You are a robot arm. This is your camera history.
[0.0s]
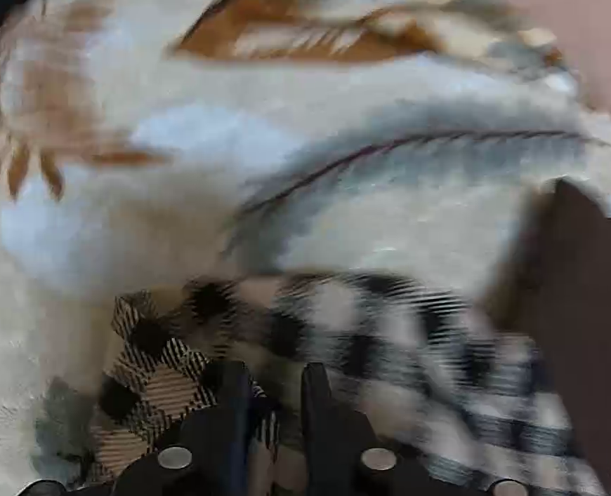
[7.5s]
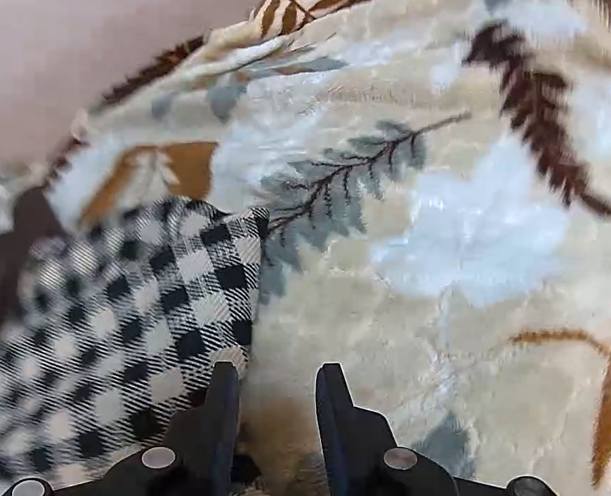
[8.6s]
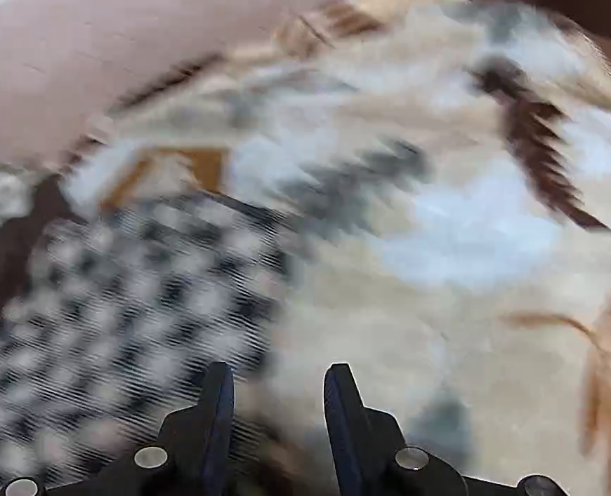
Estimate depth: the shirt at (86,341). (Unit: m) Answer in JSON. {"answer_m": 0.193}
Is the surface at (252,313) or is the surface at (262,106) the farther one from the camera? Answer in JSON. {"answer": "surface at (262,106)"}
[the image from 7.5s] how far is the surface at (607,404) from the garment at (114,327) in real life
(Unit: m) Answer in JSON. {"answer_m": 0.226}
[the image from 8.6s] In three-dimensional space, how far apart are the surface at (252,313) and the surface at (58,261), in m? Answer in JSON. {"answer_m": 0.151}
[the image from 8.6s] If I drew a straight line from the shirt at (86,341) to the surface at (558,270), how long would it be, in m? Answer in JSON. {"answer_m": 0.236}
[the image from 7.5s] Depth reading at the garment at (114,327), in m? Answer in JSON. {"answer_m": 0.197}
